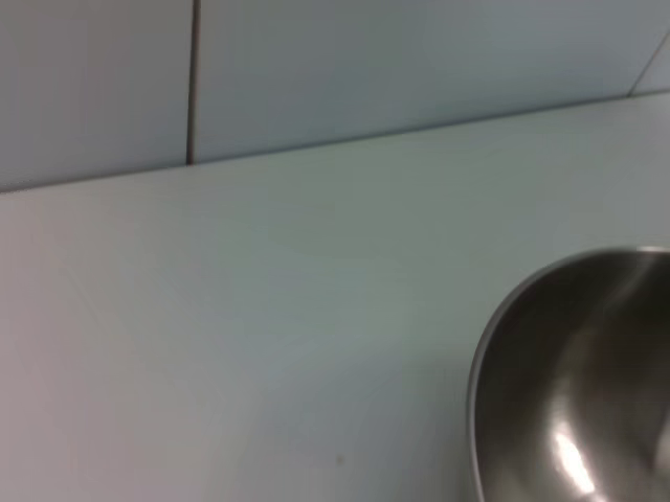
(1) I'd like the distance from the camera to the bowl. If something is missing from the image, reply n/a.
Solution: 280 millimeters
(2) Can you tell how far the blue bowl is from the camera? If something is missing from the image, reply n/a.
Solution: n/a
